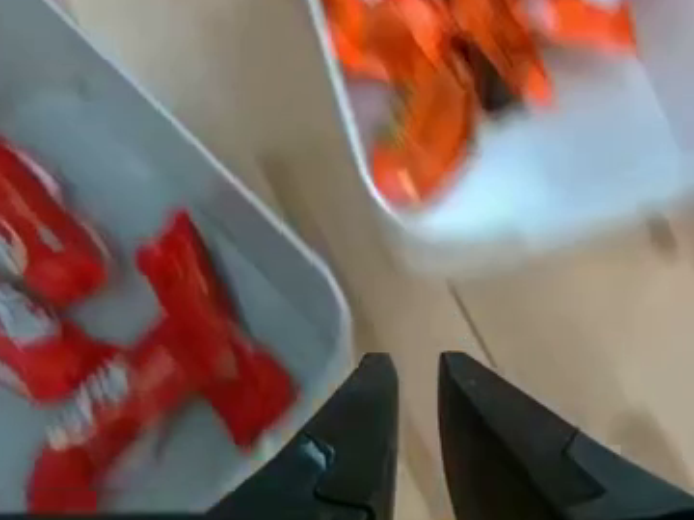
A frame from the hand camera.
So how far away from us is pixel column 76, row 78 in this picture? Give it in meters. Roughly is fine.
0.26 meters
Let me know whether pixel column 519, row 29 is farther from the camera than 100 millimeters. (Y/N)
Y
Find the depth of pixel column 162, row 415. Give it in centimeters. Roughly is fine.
21 centimeters
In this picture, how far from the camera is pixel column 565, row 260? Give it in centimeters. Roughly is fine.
24 centimeters
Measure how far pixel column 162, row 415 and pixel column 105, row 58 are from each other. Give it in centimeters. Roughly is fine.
11 centimeters
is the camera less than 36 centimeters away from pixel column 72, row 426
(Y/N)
Y
